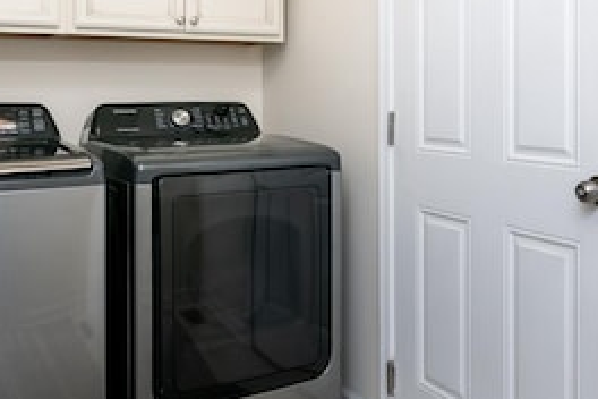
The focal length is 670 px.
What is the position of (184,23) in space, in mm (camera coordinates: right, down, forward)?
(-421, -650, 2412)

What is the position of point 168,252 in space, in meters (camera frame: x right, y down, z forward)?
(-0.37, 0.15, 1.94)

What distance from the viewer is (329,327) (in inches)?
88.7

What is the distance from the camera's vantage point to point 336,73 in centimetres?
242

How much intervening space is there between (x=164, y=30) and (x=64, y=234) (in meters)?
0.96

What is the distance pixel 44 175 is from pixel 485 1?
125cm

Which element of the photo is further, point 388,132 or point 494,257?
point 388,132

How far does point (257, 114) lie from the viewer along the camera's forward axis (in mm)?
2945

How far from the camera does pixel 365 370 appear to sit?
242 cm

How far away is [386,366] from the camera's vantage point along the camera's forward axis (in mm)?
2281

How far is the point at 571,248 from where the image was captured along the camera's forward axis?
1.62m

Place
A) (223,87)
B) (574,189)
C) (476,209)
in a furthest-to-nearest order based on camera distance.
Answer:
(223,87), (476,209), (574,189)

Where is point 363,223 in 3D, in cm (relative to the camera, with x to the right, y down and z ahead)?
(22, 8, 235)

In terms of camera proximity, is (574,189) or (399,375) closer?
(574,189)

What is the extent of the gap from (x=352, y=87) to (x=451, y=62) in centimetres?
50

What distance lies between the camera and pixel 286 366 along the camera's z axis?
220 cm

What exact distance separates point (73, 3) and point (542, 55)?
152cm

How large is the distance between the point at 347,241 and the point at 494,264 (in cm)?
71

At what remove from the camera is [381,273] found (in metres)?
2.27

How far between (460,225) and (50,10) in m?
1.49

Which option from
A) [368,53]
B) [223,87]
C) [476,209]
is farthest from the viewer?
[223,87]

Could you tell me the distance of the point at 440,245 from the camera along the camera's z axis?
2034mm

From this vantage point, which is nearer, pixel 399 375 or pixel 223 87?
pixel 399 375
